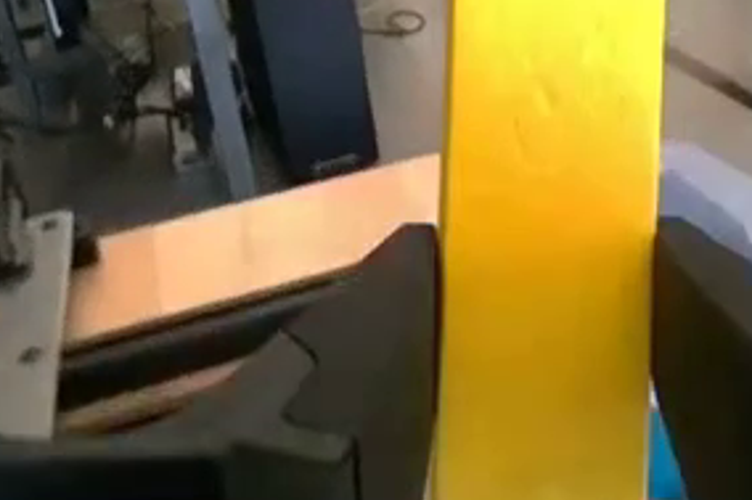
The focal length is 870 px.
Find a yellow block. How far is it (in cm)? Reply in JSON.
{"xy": [557, 38], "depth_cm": 9.9}
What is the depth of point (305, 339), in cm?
7.2
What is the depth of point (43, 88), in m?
2.46
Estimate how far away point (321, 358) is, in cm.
6.9
